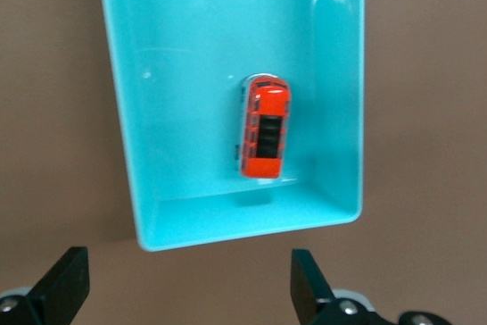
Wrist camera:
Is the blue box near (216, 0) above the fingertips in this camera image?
Yes.
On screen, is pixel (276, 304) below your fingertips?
Yes.
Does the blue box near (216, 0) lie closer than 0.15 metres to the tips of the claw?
No.
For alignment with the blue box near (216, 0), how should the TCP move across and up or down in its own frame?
0.015 metres to the right; 0.183 metres up.
